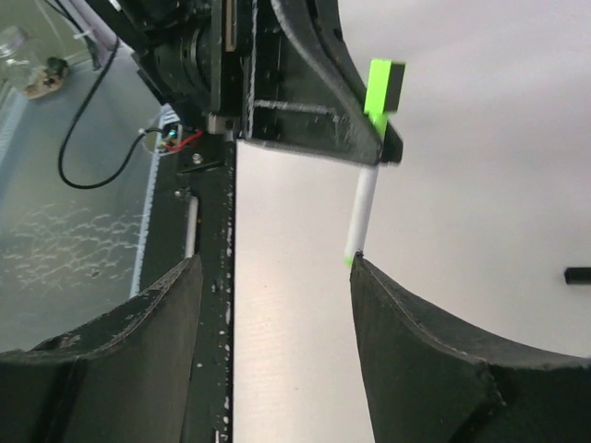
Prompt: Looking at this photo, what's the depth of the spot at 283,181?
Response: I'd estimate 0.493 metres.

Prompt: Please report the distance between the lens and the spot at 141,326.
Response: It's roughly 0.084 metres from the lens.

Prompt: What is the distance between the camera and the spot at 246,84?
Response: Around 0.219 metres.

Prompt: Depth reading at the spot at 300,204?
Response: Approximately 0.468 metres.

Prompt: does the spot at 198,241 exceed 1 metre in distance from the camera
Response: No.

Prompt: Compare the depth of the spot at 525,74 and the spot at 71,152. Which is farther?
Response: Looks like the spot at 71,152.

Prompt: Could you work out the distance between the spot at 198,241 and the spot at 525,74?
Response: Around 0.436 metres.

